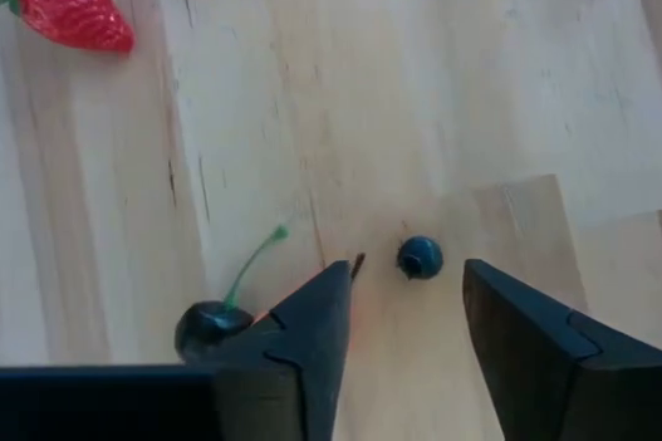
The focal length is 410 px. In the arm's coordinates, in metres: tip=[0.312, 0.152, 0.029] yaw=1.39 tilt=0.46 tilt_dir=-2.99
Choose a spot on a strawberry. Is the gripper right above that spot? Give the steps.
Strawberry: pixel (73, 15)
Going straight down, the gripper lands at: (422, 275)
Offset right in the picture: about -0.120 m
Offset up in the picture: about 0.092 m
Picture right, in the arm's axes = (cos(yaw), sin(yaw)) = (cos(1.39), sin(1.39)) = (0.180, 0.984)
Picture up, in the arm's axes = (-sin(yaw), cos(yaw)) = (-0.984, 0.180)
Move = offset right * picture right + offset up * picture up = -0.120 * (0.180, 0.984) + 0.092 * (-0.984, 0.180) = (-0.112, -0.102) m
Goal = tip + move = (0.312, 0.152) + (-0.112, -0.102) = (0.200, 0.050) m
Distance to move = sqrt((-0.112)^2 + (-0.102)^2) = 0.151 m
Lined up (within 0.02 m)? 0.151 >= 0.02, so no
